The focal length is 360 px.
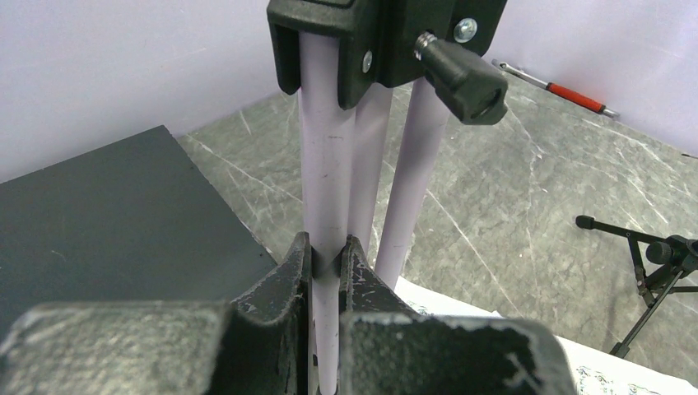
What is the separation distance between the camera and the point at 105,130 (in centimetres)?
45.2

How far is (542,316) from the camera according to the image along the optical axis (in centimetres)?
36.9

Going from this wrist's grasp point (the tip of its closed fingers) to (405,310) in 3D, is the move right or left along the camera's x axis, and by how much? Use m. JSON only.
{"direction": "right", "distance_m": 0.018}

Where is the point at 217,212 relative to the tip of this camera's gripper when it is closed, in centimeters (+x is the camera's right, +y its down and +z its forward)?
(-13.4, -0.3, 23.2)

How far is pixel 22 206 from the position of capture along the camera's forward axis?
370 millimetres

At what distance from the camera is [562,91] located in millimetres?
682

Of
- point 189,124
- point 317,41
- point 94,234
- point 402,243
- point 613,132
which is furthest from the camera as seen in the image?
point 613,132

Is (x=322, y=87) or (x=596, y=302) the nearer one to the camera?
(x=322, y=87)

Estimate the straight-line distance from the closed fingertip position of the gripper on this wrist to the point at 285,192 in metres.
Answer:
0.325

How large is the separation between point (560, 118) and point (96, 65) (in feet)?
2.277

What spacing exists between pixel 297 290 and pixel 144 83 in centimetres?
47.5

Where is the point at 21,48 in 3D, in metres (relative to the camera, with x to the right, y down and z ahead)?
(-0.329, -0.153, 0.355)

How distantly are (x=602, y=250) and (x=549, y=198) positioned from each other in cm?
9.0

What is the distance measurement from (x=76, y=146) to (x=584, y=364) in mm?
614

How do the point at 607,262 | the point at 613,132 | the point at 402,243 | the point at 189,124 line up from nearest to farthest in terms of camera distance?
1. the point at 402,243
2. the point at 607,262
3. the point at 189,124
4. the point at 613,132

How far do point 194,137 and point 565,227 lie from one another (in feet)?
1.732

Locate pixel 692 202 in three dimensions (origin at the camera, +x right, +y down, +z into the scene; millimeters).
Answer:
(485, 4, 495)

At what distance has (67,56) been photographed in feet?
1.259

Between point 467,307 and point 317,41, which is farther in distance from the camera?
point 467,307

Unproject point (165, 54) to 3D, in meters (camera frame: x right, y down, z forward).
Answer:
(-0.235, -0.187, 0.454)

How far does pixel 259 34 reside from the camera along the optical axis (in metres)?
0.531

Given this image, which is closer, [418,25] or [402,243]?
[418,25]

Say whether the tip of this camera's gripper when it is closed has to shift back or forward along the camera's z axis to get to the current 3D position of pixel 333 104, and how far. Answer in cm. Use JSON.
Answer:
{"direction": "back", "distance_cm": 5.8}

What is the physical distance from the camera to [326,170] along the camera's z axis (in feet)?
0.344

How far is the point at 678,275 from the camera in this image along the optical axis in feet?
1.089

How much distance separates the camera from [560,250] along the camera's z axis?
427mm
